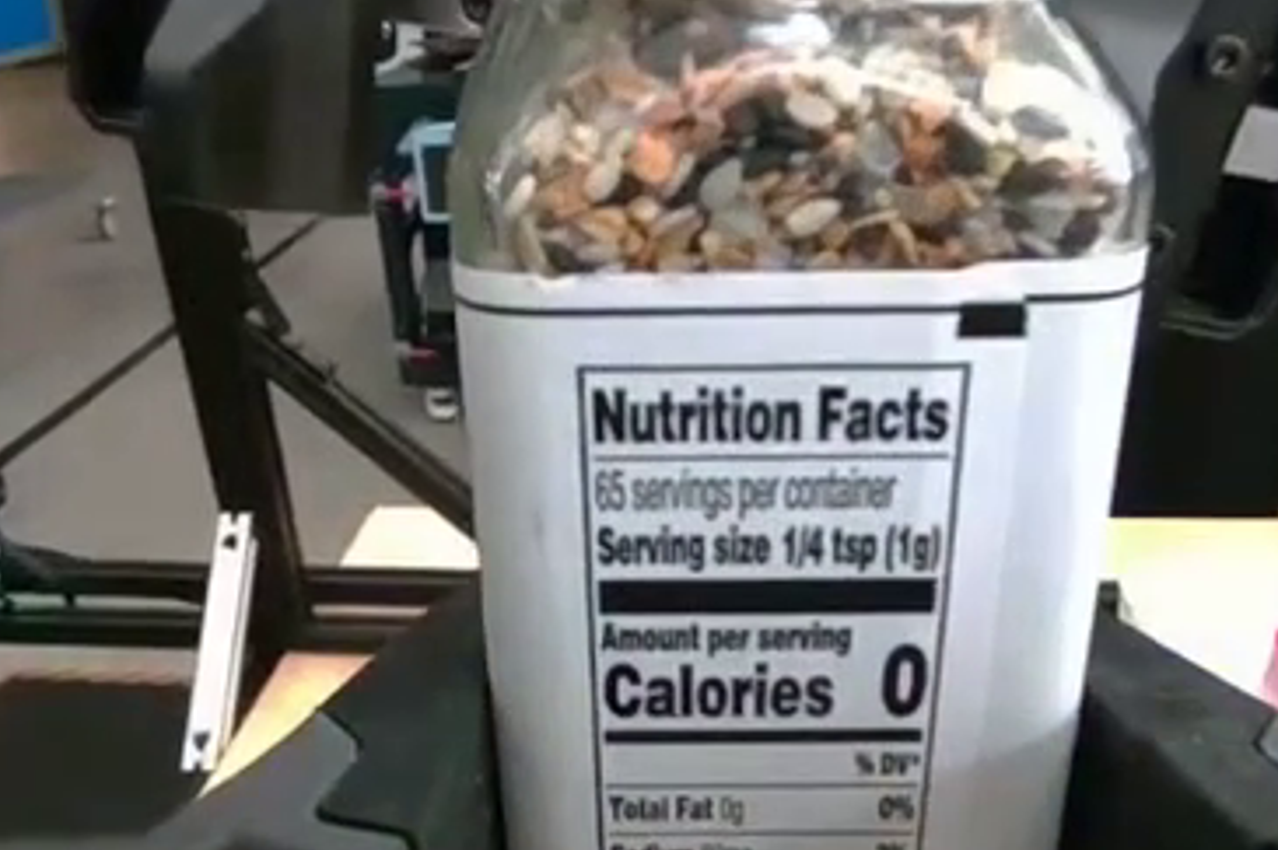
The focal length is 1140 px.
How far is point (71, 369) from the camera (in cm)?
351.3
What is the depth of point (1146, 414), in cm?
149.7
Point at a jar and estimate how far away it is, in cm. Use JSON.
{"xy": [800, 456], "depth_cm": 6.8}
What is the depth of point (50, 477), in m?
2.967
